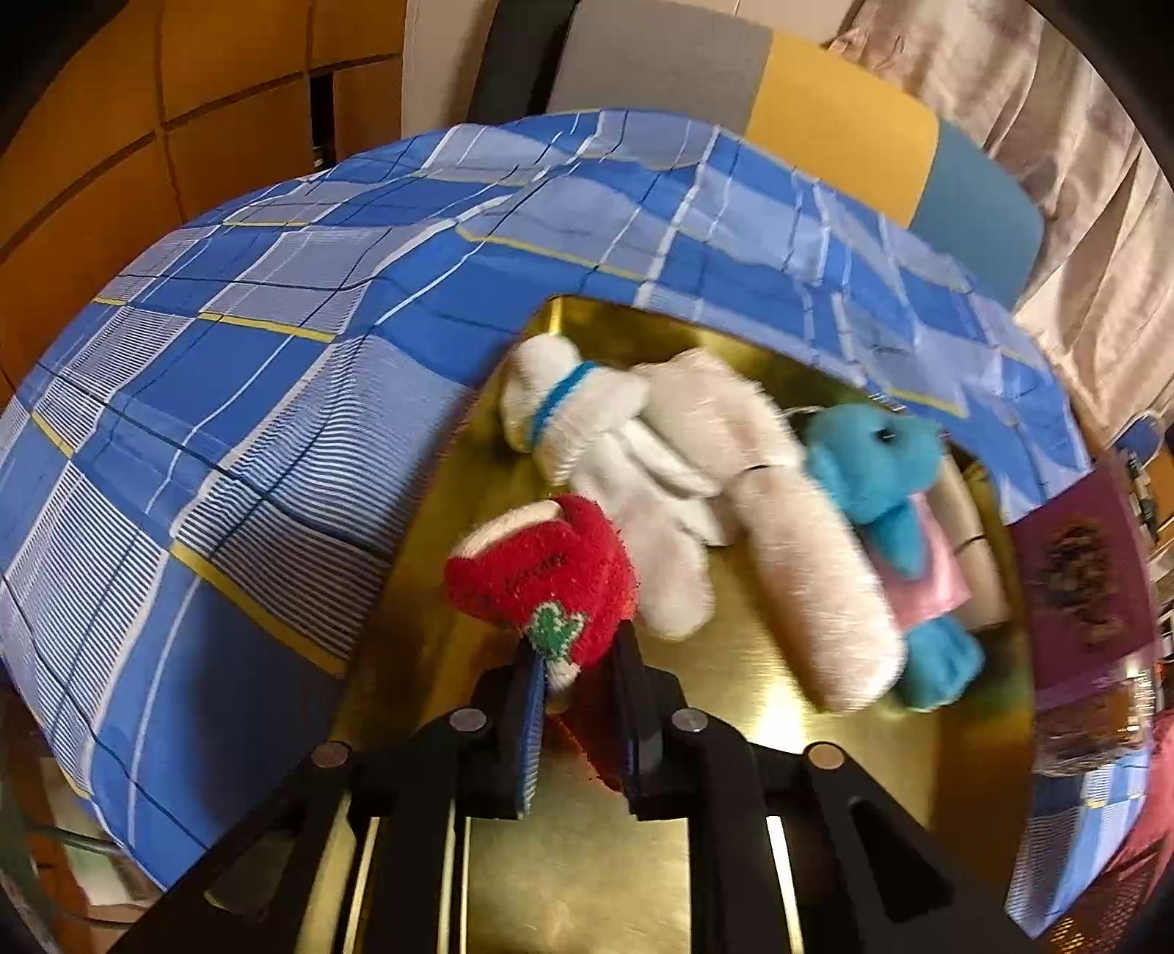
The width across the red plush mitten @ (548, 571) works out to 41 mm.
